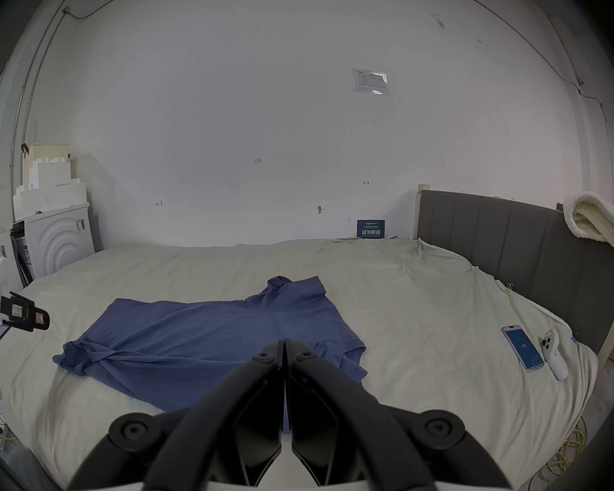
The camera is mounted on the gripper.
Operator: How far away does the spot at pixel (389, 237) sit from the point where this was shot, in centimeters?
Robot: 126.5 cm
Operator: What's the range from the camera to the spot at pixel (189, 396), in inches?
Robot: 9.9 in
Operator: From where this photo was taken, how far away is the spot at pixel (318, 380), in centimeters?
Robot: 6.8 cm
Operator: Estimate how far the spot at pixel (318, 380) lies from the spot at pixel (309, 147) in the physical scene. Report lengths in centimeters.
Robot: 118.7 cm
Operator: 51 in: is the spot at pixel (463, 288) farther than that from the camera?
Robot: No
